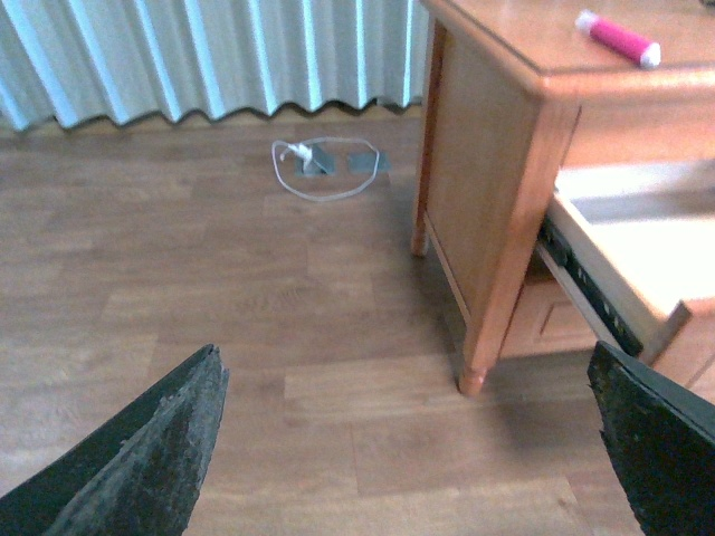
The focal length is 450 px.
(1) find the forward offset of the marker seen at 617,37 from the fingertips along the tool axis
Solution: 36.7 cm
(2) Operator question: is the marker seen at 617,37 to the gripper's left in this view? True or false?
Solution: false
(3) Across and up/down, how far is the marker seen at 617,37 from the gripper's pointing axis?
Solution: right 22.2 cm; up 5.3 cm
